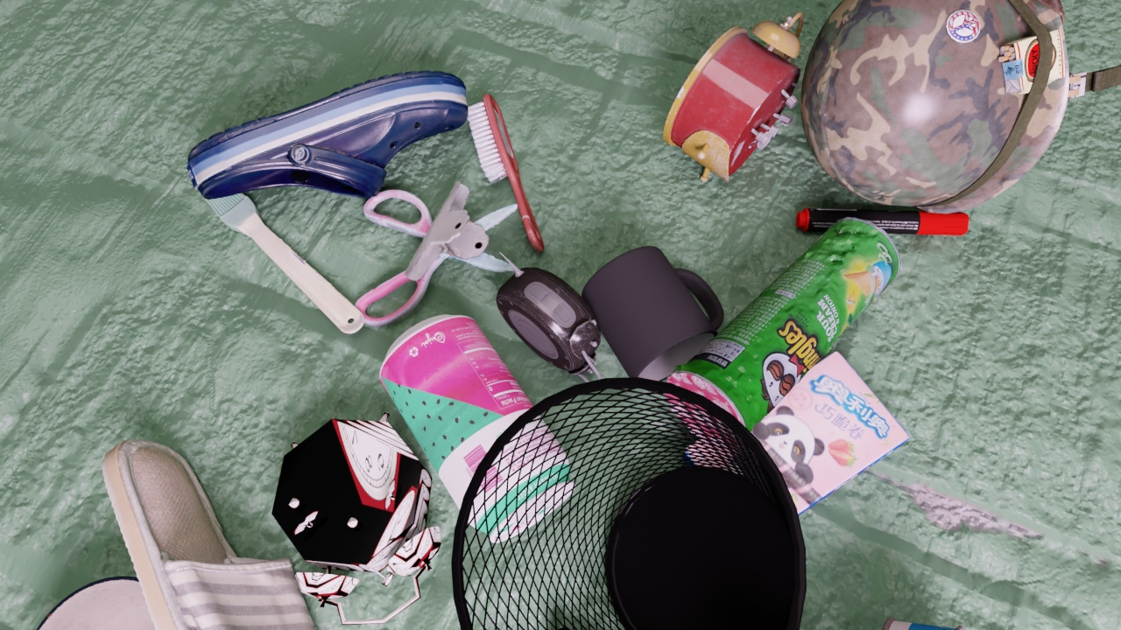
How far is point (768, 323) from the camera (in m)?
0.594
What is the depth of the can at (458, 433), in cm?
61.7
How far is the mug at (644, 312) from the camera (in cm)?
66.4
